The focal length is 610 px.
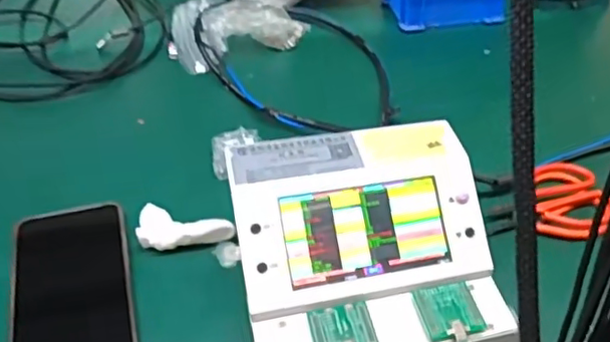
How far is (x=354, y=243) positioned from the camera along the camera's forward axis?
0.414 m

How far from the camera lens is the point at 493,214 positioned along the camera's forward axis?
500 mm

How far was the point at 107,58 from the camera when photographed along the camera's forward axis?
0.700 meters

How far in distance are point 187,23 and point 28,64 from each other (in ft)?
0.546

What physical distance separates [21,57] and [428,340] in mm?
535

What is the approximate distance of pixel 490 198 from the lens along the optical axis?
0.521 m

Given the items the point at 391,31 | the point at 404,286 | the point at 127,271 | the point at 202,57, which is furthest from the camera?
the point at 391,31

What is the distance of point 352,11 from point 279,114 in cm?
26.9

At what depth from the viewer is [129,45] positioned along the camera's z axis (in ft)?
2.342

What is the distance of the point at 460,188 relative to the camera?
425mm

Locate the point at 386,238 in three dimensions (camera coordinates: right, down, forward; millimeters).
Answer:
(58, 46, 416)

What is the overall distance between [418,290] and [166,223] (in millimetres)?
203

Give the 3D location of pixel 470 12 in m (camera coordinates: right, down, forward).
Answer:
(0.205, -0.195, 0.742)

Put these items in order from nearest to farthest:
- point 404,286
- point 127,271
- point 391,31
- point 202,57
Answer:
point 404,286 → point 127,271 → point 202,57 → point 391,31

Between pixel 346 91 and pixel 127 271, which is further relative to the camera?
pixel 346 91

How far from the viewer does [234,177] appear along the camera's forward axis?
421 mm

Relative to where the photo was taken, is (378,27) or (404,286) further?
(378,27)

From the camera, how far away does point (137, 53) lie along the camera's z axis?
69.7 centimetres

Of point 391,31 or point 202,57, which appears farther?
point 391,31

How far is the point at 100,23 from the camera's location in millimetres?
746

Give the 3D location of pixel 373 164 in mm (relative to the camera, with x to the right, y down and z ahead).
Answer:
(50, -4, 432)

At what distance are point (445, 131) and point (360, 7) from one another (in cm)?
39.9

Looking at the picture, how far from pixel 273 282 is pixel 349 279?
0.051 m
